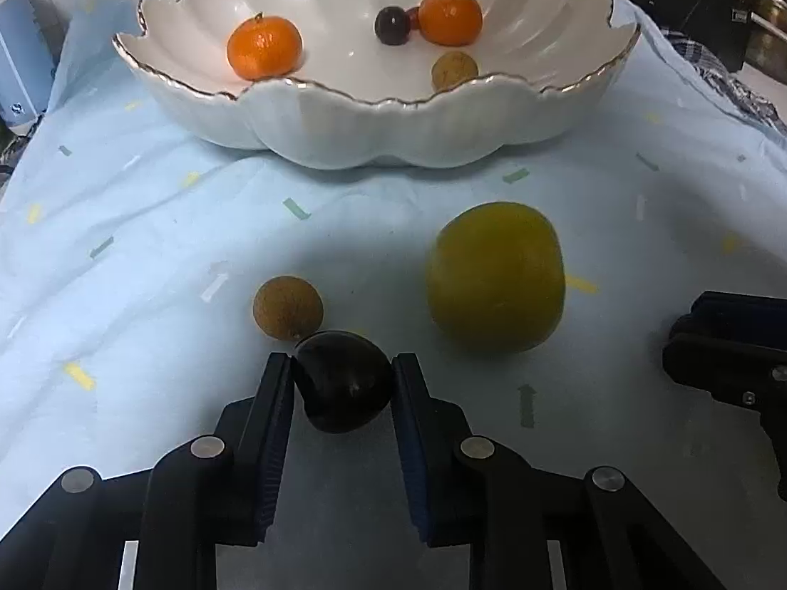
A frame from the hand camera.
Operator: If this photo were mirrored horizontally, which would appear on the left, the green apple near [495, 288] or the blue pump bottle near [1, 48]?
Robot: the green apple
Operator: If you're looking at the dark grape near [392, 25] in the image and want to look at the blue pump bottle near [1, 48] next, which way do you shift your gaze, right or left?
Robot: left
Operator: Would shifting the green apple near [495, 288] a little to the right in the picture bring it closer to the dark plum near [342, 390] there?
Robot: no
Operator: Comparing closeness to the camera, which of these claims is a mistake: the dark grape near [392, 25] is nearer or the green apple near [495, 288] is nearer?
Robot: the dark grape is nearer
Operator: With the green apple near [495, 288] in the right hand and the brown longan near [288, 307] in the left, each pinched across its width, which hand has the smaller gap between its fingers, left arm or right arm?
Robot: left arm
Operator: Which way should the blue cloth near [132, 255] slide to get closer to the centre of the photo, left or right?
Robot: right
